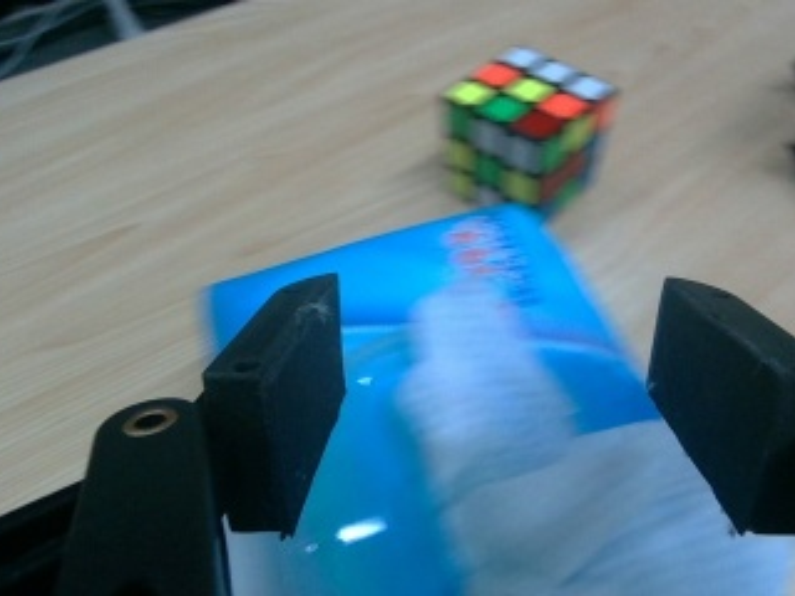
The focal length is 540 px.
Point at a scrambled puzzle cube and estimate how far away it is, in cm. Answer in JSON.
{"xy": [532, 108], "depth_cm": 23.3}
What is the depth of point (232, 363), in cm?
7.1
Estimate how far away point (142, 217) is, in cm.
28.3
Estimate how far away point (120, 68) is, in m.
0.37
